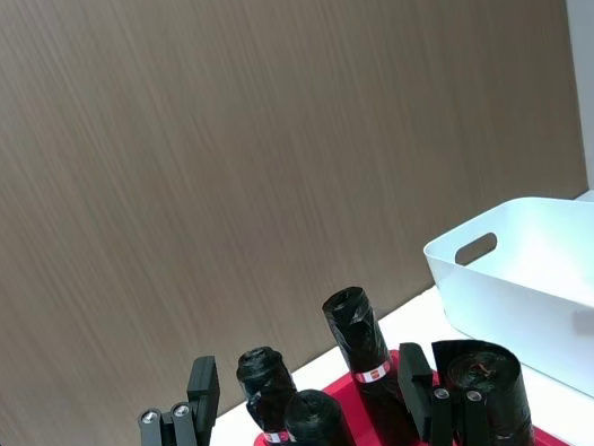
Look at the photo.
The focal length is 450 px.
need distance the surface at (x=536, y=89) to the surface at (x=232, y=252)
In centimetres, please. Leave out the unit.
59.6
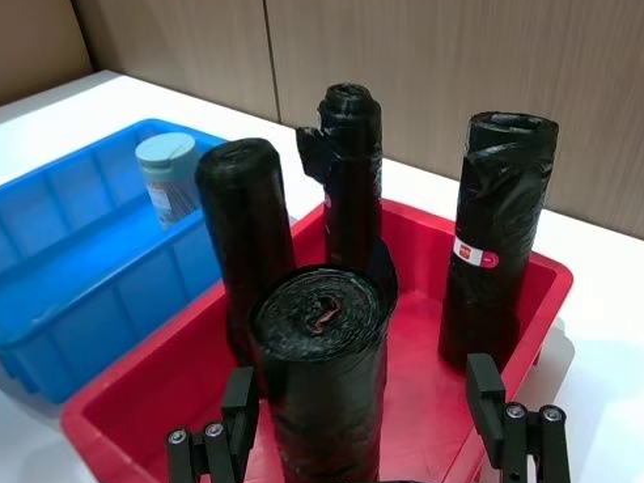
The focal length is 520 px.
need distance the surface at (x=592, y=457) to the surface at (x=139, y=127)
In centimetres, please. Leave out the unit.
45.3
